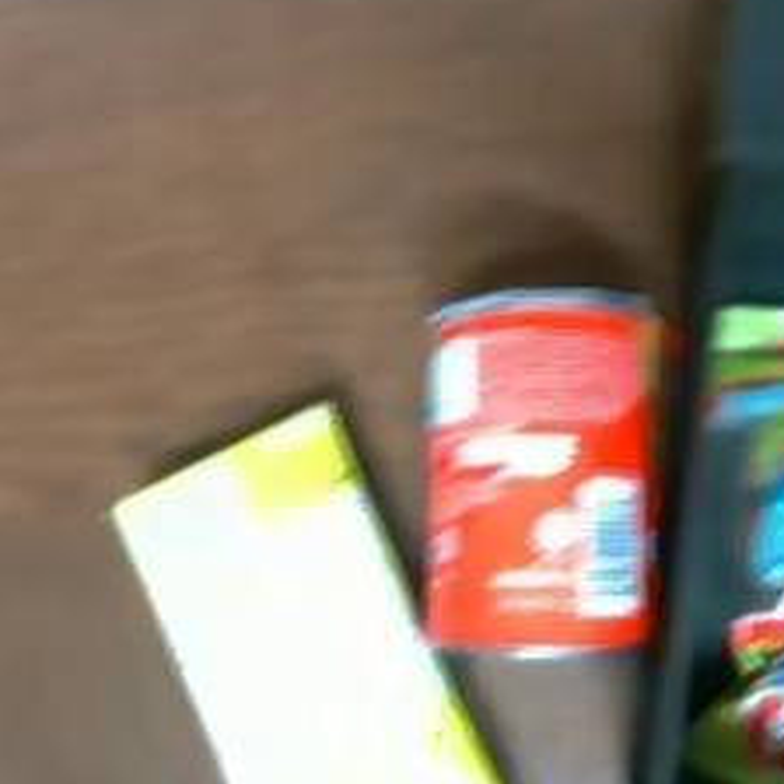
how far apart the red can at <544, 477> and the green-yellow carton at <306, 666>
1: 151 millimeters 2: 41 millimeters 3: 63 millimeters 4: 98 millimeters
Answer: 4
